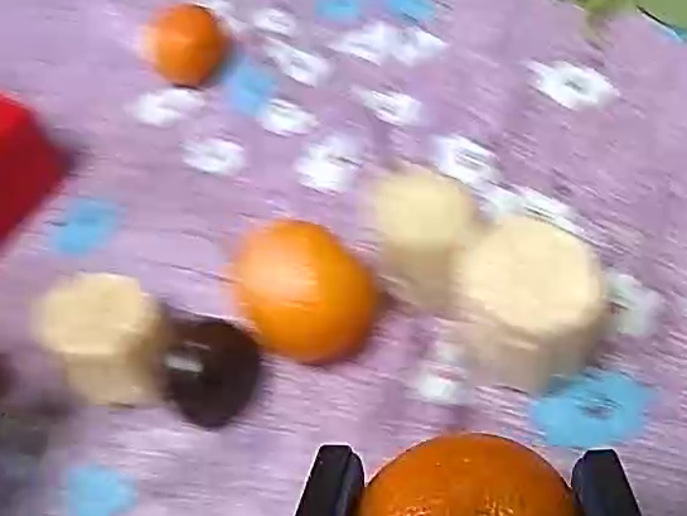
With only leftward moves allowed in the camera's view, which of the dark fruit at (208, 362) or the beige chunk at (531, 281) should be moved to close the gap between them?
the beige chunk
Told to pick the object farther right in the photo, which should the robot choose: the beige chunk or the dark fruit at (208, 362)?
the beige chunk
